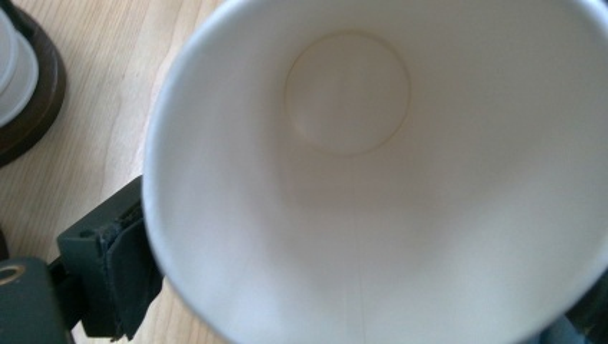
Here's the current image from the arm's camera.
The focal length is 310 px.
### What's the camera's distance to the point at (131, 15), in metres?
The point at (131, 15) sits 0.196 metres from the camera.

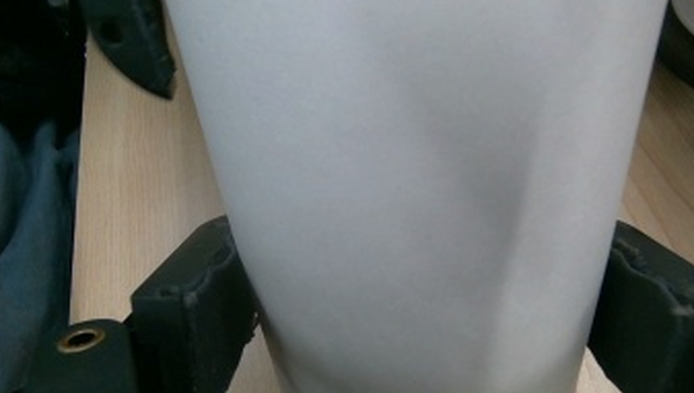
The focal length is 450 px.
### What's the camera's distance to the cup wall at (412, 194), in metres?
The cup wall at (412, 194) sits 0.053 metres from the camera.

